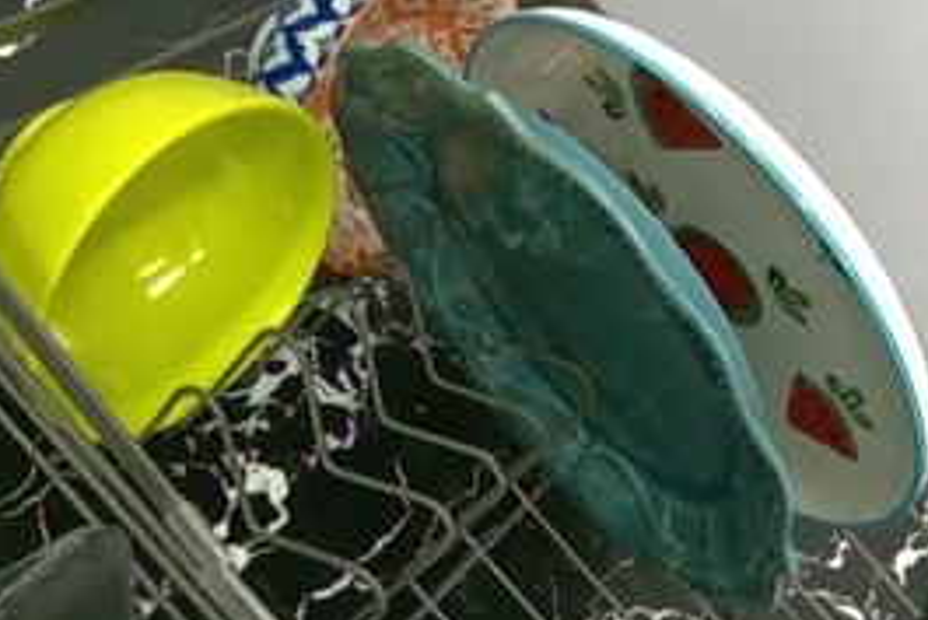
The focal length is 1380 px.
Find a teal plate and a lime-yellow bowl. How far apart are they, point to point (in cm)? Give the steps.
Teal plate: at (548, 288), depth: about 43.5 cm
Lime-yellow bowl: at (159, 218), depth: about 40.7 cm
Offset in the image plane: about 11.7 cm
Depth offset = 43.5 - 40.7 = 2.8 cm
Straight-line distance = sqrt(offset in the image plane^2 + depth offset^2) = sqrt(11.7^2 + 2.8^2) = 12.0 cm
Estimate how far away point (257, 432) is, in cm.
47.1
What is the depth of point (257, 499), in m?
0.459
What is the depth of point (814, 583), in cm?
58.2
